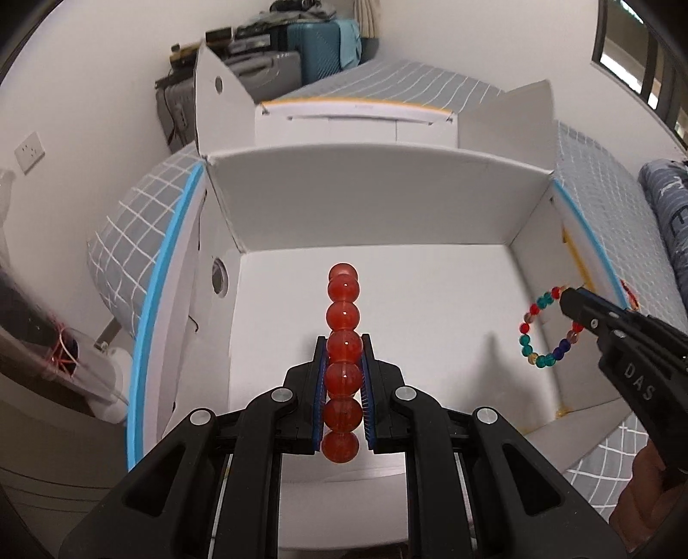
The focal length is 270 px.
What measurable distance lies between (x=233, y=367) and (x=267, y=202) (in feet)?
0.475

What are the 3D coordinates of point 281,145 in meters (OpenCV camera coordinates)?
(-0.044, -0.100, 0.172)

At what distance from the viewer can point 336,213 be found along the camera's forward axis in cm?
23.4

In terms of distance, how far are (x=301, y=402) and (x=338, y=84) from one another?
90.6 centimetres

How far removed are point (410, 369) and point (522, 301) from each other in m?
0.159

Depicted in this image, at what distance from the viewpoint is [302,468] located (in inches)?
6.49

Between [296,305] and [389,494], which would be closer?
[389,494]

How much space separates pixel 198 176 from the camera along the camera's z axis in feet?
0.520

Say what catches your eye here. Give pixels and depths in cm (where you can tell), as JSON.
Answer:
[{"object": "open cardboard box", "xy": [387, 189], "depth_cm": 21.5}, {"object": "red bead bracelet", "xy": [342, 343]}]

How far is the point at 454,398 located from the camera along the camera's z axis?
0.195 metres

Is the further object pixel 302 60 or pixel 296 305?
pixel 302 60

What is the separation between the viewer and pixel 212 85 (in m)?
0.172

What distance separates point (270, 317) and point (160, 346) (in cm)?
12.6

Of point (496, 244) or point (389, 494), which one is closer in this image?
point (389, 494)

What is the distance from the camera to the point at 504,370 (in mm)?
206

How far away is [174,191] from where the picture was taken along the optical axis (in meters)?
0.326

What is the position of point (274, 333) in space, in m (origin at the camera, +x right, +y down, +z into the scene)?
(-0.059, 0.045, 0.223)

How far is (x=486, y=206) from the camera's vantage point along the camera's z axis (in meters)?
0.234
